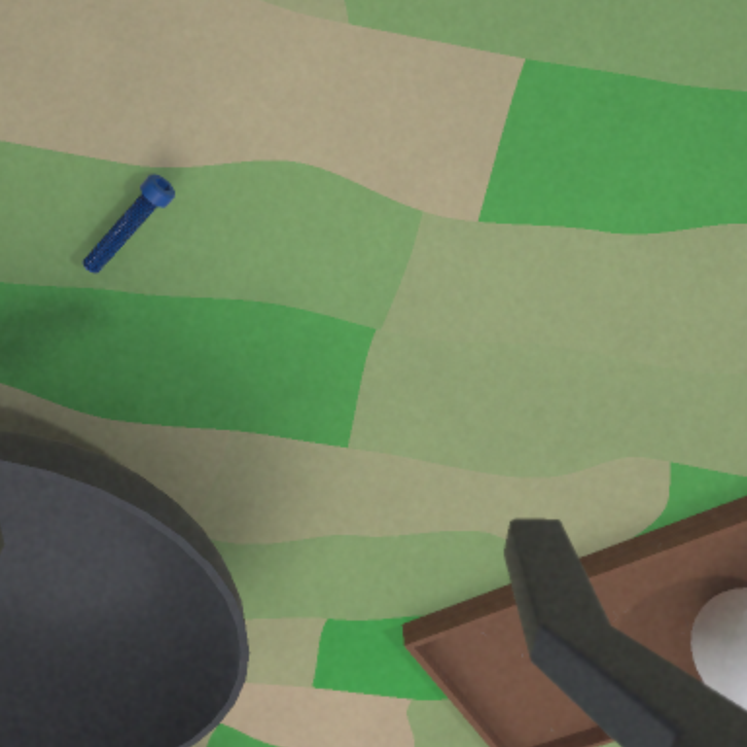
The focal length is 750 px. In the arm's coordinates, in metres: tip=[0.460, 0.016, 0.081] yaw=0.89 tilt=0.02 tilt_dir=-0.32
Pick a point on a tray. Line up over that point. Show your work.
Tray: pixel (660, 607)
Spot straight below the gripper: (289, 231)
Error right in the picture ≈ 0.154 m
Error up in the picture ≈ -0.166 m
Picture right, in the arm's axes = (cos(yaw), sin(yaw)) = (cos(0.89), sin(0.89)) = (0.629, 0.777)
Picture up, in the arm's axes = (-sin(yaw), cos(yaw)) = (-0.777, 0.629)
Move = error right × picture right + error up × picture up = 0.154 × (0.629, 0.777) + (-0.166) × (-0.777, 0.629) = (0.226, 0.015) m
Goal = tip + move = (0.460, 0.016) + (0.226, 0.015) = (0.686, 0.031) m
Length of the move = √(0.226² + 0.015²) = 0.226 m
Already lined up (within 0.02 m)? 0.226 ≥ 0.02, so no
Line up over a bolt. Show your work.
Bolt: pixel (131, 220)
Spot straight below the gripper: (289, 231)
Error right in the picture ≈ -0.045 m
Error up in the picture ≈ 0.005 m
Picture right, in the arm's axes = (cos(yaw), sin(yaw)) = (cos(0.89), sin(0.89)) = (0.629, 0.777)
Picture up, in the arm's axes = (-sin(yaw), cos(yaw)) = (-0.777, 0.629)
Move = error right × picture right + error up × picture up = -0.045 × (0.629, 0.777) + 0.005 × (-0.777, 0.629) = (-0.032, -0.032) m
Goal = tip + move = (0.460, 0.016) + (-0.032, -0.032) = (0.428, -0.016) m
Length of the move = √((-0.032)² + (-0.032)²) = 0.045 m
Already lined up (within 0.02 m)? 0.045 ≥ 0.02, so no
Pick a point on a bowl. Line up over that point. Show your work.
Bowl: pixel (47, 623)
Spot straight below the gripper: (289, 231)
Error right in the picture ≈ -0.099 m
Error up in the picture ≈ -0.178 m
Picture right, in the arm's axes = (cos(yaw), sin(yaw)) = (cos(0.89), sin(0.89)) = (0.629, 0.777)
Picture up, in the arm's axes = (-sin(yaw), cos(yaw)) = (-0.777, 0.629)
Move = error right × picture right + error up × picture up = -0.099 × (0.629, 0.777) + (-0.178) × (-0.777, 0.629) = (0.076, -0.189) m
Goal = tip + move = (0.460, 0.016) + (0.076, -0.189) = (0.536, -0.173) m
Length of the move = √(0.076² + (-0.189)²) = 0.204 m
Already lined up (within 0.02 m)? 0.204 ≥ 0.02, so no
